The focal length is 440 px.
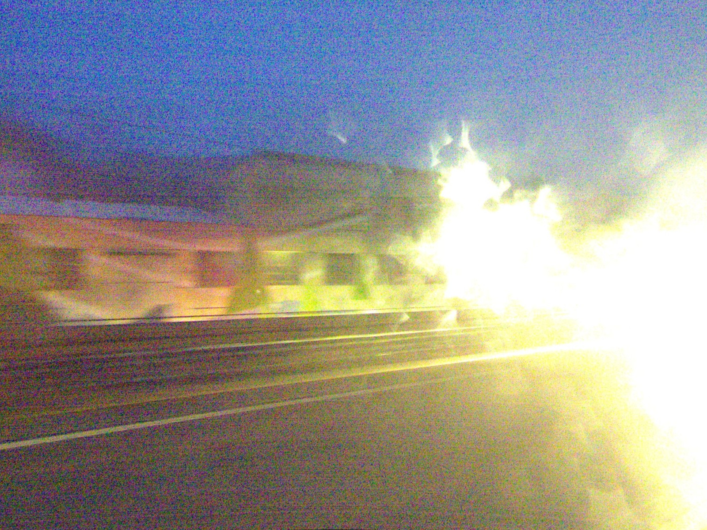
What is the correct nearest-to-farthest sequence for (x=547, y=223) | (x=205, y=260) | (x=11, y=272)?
(x=11, y=272) → (x=205, y=260) → (x=547, y=223)

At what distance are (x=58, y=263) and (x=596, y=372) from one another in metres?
29.9

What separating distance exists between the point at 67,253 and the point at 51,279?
1.80m

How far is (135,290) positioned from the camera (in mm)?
28765

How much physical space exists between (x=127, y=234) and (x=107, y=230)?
3.96 ft

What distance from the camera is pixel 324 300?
117ft

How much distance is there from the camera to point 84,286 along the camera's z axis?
89.7ft

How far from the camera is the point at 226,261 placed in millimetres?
31840

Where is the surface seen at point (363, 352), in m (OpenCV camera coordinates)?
(0.17, 1.47, 7.64)

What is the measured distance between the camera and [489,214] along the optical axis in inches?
2198

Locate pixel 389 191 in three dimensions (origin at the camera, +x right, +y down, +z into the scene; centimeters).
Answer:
(316, -624, 3852)

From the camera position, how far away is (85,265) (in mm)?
27327

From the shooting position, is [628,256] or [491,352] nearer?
[491,352]

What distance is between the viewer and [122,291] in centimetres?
2839

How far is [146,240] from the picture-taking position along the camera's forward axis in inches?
1146

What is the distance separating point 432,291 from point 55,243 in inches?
1183

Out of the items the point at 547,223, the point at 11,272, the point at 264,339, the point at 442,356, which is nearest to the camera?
the point at 264,339

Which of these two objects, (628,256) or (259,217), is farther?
(628,256)

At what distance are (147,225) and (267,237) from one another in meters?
8.47

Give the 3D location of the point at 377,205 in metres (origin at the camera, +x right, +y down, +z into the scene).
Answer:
(2.07, -5.01, 38.02)

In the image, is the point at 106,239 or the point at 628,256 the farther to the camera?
the point at 628,256

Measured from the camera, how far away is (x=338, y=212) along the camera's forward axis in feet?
118

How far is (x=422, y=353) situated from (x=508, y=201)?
175 ft
